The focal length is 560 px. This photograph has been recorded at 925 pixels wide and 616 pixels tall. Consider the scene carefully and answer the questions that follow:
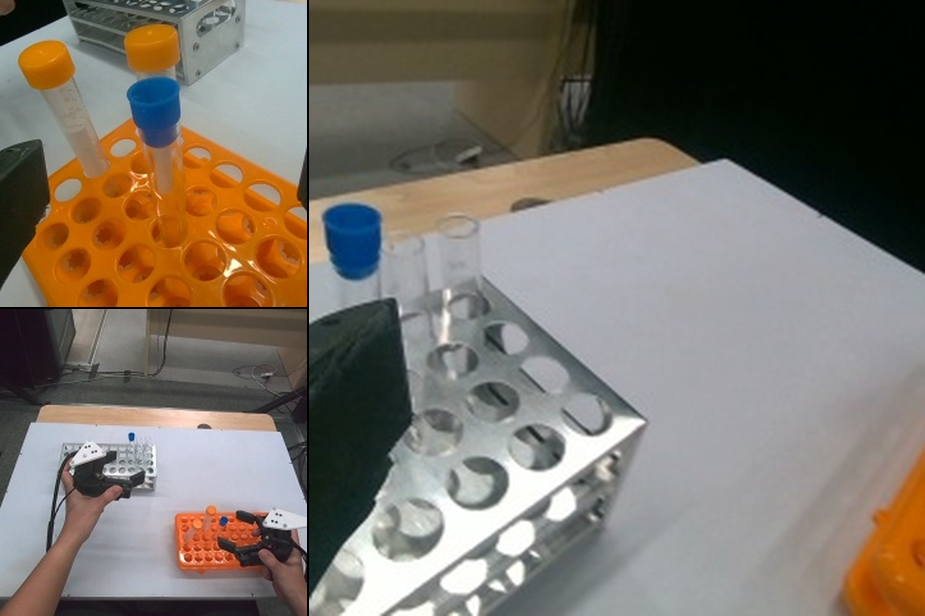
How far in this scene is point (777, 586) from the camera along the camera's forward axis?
0.801 feet

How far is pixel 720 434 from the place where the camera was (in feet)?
1.006

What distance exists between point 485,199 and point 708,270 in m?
0.202

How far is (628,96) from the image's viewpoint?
57.42 inches

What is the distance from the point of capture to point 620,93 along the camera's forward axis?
1.453 meters

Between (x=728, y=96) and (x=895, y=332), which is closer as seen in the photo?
(x=895, y=332)

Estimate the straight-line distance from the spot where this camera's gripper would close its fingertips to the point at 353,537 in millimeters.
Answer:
107

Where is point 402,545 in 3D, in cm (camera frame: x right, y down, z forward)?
(-5.8, 6.4, 15.0)

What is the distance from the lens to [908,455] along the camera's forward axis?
325mm

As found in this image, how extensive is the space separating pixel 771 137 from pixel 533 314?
43.03 inches

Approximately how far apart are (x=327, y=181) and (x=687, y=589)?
1764 mm

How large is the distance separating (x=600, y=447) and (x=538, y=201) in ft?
1.129

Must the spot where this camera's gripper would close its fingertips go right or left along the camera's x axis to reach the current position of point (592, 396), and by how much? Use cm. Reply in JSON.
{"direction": "left", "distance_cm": 2.0}

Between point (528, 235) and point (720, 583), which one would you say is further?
point (528, 235)

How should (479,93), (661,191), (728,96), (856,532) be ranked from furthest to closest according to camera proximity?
(479,93) > (728,96) > (661,191) > (856,532)

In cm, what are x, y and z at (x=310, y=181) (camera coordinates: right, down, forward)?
(-90.9, -37.7, 165.0)

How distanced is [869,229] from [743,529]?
104.0cm

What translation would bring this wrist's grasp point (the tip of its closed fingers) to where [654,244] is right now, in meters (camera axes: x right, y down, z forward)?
(0.019, -0.052, 0.334)

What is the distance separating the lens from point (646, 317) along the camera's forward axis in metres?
0.372

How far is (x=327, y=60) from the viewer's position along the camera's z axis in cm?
138.6

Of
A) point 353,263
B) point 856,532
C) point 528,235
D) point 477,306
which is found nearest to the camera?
point 353,263

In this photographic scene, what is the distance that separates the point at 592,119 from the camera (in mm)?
1516

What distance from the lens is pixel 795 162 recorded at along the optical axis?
4.097 feet

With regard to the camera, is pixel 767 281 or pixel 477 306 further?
pixel 767 281

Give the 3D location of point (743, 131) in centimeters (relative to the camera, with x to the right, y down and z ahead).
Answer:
(30.6, -42.4, 133.7)

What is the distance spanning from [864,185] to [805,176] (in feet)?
0.455

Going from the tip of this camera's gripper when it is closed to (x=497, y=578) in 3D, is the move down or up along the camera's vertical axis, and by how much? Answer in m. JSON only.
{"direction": "down", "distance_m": 0.098}
